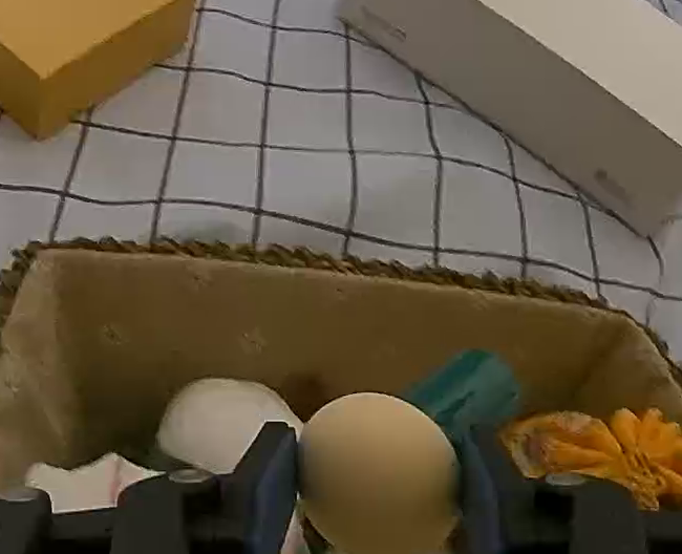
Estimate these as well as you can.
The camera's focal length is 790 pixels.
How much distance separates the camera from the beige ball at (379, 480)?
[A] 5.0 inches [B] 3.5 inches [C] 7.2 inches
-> [A] 5.0 inches
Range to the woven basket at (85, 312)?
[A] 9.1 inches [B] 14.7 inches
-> [A] 9.1 inches
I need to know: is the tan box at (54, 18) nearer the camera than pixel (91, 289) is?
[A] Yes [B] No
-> [B] No
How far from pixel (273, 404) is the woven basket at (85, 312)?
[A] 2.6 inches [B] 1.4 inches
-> [A] 2.6 inches
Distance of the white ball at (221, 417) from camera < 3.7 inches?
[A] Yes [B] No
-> [B] No
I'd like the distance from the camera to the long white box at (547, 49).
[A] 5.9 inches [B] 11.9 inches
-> [B] 11.9 inches
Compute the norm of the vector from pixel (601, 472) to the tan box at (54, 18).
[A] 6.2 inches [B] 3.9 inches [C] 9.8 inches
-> [C] 9.8 inches
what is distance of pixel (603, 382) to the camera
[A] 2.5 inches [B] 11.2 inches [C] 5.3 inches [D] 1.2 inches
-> [B] 11.2 inches
